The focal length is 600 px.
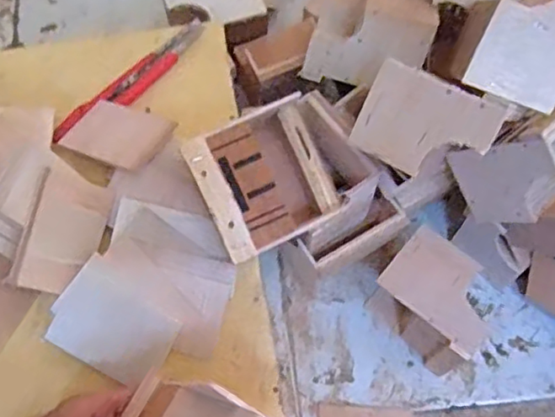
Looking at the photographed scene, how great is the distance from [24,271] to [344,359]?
1.053 feet

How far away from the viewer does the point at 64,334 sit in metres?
0.462

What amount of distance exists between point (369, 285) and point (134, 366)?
27.3cm

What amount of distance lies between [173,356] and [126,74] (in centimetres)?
27.0

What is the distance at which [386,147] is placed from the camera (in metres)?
0.476

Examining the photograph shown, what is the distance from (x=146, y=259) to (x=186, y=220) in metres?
0.044

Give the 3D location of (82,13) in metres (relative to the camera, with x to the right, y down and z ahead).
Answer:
(-0.251, -0.252, 0.777)

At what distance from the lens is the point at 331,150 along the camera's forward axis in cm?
54.4

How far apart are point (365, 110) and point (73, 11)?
476 millimetres

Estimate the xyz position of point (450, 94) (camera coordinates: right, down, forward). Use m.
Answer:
(0.128, -0.084, 0.450)

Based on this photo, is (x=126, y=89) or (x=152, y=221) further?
(x=126, y=89)

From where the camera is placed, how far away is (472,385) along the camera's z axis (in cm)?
59.2

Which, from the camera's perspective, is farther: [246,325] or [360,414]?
[360,414]

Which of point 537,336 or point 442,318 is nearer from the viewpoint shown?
point 442,318

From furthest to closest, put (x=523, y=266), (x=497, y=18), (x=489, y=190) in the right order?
(x=523, y=266) → (x=489, y=190) → (x=497, y=18)

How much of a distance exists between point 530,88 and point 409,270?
18.3 cm

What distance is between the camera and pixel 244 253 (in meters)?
0.445

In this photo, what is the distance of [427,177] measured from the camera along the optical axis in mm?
546

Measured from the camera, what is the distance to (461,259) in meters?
0.535

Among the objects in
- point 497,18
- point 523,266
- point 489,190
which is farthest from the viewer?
point 523,266

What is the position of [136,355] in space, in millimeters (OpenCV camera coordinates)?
(-110, 114, 460)

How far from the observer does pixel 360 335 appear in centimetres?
61.3

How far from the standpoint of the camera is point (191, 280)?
1.546ft
